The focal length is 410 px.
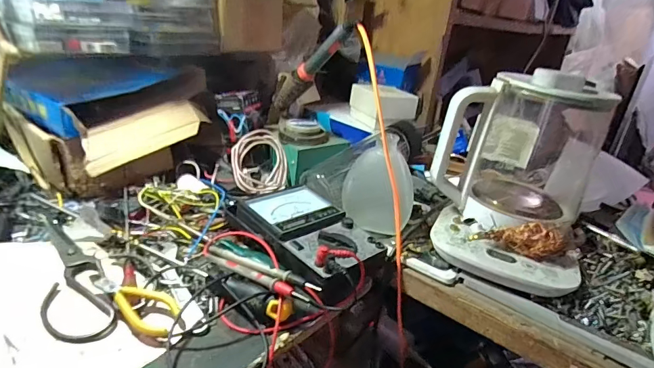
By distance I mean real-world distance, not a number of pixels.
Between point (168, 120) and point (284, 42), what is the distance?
257 millimetres

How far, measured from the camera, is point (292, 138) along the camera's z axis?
628mm

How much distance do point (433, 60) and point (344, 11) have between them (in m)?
0.24

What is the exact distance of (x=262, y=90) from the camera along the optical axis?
2.485 ft

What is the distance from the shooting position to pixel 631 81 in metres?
1.66

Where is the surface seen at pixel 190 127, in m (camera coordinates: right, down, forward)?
(-0.201, -0.083, 0.600)

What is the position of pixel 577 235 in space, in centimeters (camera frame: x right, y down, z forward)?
(34.0, 7.0, 55.5)

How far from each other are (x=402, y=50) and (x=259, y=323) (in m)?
0.82

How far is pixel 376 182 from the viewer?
53.9 cm

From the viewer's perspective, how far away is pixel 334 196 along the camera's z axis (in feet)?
1.83

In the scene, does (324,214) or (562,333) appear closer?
(562,333)

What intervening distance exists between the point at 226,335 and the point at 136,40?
15.55 inches

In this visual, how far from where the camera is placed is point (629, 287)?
1.486ft

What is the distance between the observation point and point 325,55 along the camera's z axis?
1.824ft

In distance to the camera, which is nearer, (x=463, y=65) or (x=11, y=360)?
(x=11, y=360)

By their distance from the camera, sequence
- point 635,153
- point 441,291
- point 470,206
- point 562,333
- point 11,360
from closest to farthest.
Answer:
1. point 11,360
2. point 562,333
3. point 441,291
4. point 470,206
5. point 635,153

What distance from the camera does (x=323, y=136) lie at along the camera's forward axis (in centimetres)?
65.7

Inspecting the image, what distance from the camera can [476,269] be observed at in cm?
46.3

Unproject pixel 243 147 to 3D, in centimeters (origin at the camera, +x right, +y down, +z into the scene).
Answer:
(-12.4, -5.4, 60.7)

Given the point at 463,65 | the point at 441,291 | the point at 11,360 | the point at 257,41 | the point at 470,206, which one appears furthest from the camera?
the point at 463,65

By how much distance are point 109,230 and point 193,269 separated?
11.2 cm

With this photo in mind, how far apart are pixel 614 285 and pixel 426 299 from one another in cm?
20.7

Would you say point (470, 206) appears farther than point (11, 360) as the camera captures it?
Yes
